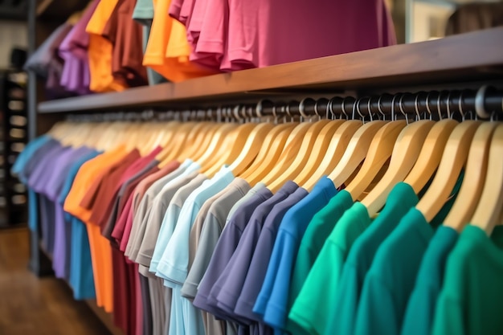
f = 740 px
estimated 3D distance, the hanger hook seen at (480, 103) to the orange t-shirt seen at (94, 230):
1.56m
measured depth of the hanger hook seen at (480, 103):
1.47m
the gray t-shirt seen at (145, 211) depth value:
2.00m
